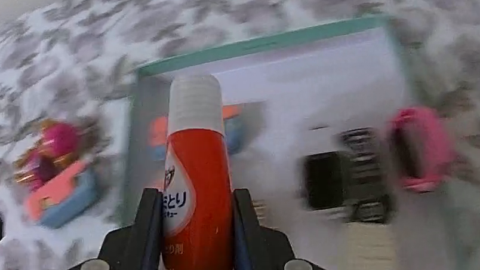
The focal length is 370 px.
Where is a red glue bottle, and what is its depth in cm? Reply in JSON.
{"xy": [199, 244], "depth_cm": 10.0}
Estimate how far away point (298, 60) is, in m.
0.321
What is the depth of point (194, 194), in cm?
10.6
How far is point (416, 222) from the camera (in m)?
0.212
